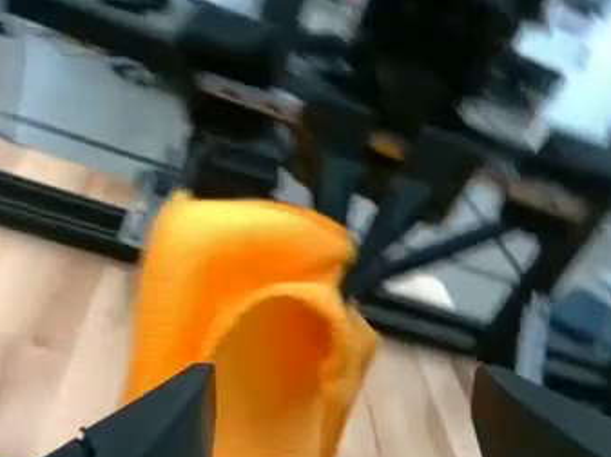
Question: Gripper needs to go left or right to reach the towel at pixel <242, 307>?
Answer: Left.

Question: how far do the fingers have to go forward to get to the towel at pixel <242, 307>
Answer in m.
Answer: 0.074 m.

